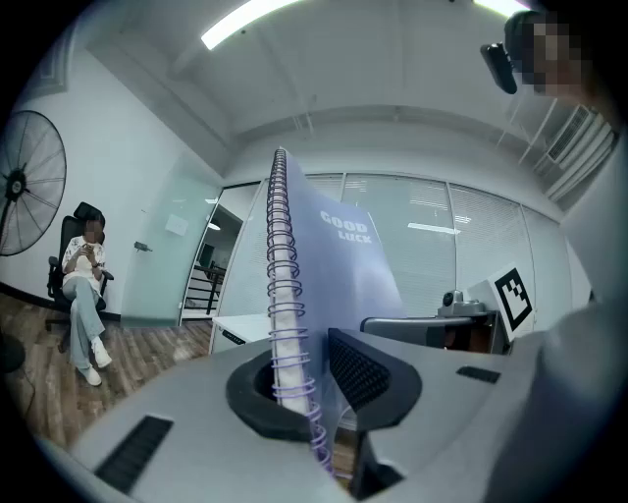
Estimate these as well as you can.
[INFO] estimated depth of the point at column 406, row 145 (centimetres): 134.9
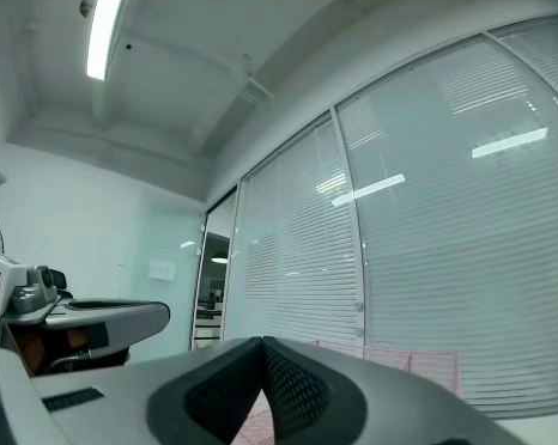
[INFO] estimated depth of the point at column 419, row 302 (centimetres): 48.5
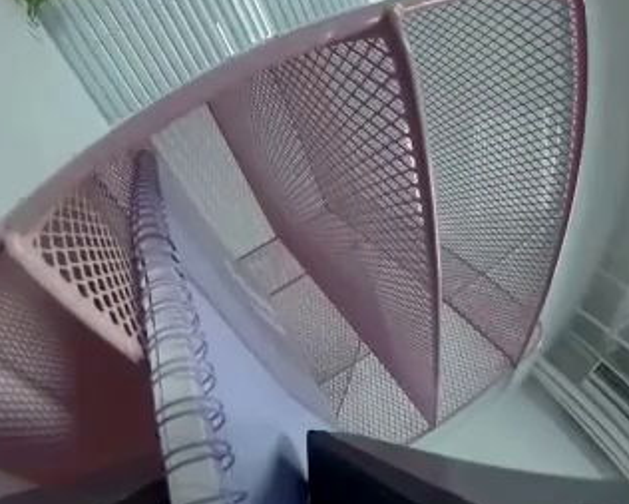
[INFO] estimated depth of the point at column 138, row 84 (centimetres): 47.8
